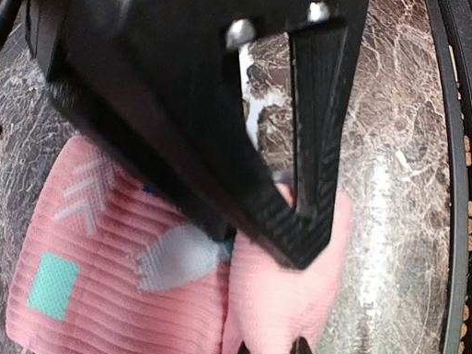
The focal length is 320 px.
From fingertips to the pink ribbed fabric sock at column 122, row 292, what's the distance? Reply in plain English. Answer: The pink ribbed fabric sock at column 122, row 292 is 55 mm away.
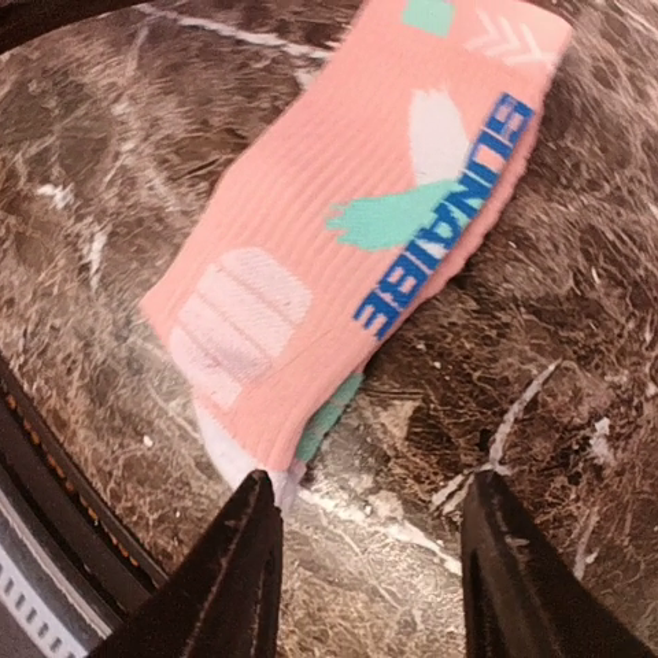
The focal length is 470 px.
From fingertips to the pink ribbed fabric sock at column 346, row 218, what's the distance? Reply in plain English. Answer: The pink ribbed fabric sock at column 346, row 218 is 101 mm away.
